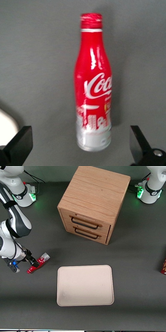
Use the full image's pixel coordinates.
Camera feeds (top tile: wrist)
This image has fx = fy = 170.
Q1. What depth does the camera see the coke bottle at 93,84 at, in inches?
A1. 7.4 in.

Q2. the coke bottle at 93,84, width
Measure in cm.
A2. 4.6 cm.

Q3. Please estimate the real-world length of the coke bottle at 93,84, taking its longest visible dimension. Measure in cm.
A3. 16.9 cm.

